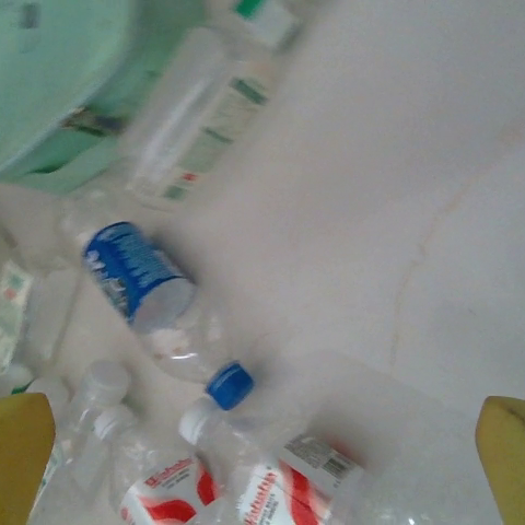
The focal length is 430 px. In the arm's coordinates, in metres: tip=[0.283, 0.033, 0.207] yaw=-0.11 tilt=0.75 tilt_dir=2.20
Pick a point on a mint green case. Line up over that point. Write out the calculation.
Mint green case: at (50, 76)
Going straight down, the gripper lands at: (436, 336)
Gap right in the image ~ -0.267 m
Gap up in the image ~ 0.196 m
Image right, in the arm's axes = (cos(yaw), sin(yaw)) = (cos(-0.11), sin(-0.11)) = (0.994, -0.110)
Image up, in the arm's axes = (-sin(yaw), cos(yaw)) = (0.110, 0.994)
Move = gap right * image right + gap up * image up = -0.267 * (0.994, -0.110) + 0.196 * (0.110, 0.994) = (-0.244, 0.224) m
Target = tip + move = (0.283, 0.033) + (-0.244, 0.224) = (0.039, 0.257) m
Distance to move = sqrt((-0.244)**2 + 0.224**2) = 0.331 m
Lined up to begin with (within 0.02 m)? 0.331 >= 0.02, so no
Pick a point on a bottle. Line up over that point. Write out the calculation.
Bottle: at (172, 317)
Going straight down, the gripper lands at: (436, 336)
Gap right in the image ~ -0.171 m
Gap up in the image ~ 0.007 m
Image right, in the arm's axes = (cos(yaw), sin(yaw)) = (cos(-0.11), sin(-0.11)) = (0.994, -0.110)
Image up, in the arm's axes = (-sin(yaw), cos(yaw)) = (0.110, 0.994)
Move = gap right * image right + gap up * image up = -0.171 * (0.994, -0.110) + 0.007 * (0.110, 0.994) = (-0.169, 0.026) m
Target = tip + move = (0.283, 0.033) + (-0.169, 0.026) = (0.114, 0.059) m
Distance to move = sqrt((-0.169)**2 + 0.026**2) = 0.171 m
Lined up to begin with (within 0.02 m)? 0.171 >= 0.02, so no
